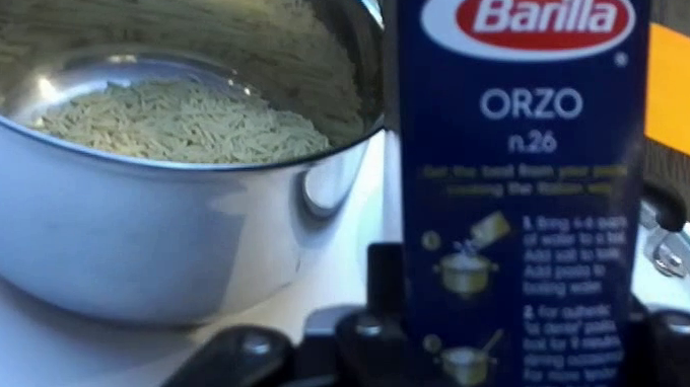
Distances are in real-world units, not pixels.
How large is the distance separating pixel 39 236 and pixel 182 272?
0.148 ft

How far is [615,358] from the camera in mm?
130

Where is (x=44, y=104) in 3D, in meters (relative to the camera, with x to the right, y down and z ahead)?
(-0.132, -0.039, 0.326)

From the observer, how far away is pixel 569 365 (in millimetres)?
130

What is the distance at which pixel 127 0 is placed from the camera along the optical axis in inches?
13.45

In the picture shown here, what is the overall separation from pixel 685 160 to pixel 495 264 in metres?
1.983

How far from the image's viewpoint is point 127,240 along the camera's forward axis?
0.226 metres

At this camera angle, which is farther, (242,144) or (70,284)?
(242,144)

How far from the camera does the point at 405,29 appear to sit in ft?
0.397

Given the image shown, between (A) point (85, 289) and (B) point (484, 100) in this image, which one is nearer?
(B) point (484, 100)

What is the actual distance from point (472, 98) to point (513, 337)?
42mm

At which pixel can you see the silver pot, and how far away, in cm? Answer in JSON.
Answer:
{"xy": [122, 235], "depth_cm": 22.4}

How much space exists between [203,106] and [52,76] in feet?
0.222

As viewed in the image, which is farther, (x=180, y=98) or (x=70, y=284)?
(x=180, y=98)

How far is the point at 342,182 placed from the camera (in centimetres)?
24.5

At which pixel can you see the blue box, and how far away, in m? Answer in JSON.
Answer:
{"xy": [529, 82], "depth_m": 0.122}

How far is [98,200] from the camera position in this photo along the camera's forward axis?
212 millimetres

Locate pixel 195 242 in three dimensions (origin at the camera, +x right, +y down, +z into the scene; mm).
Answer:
(-47, 15, 231)

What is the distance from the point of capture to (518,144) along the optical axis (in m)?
0.124
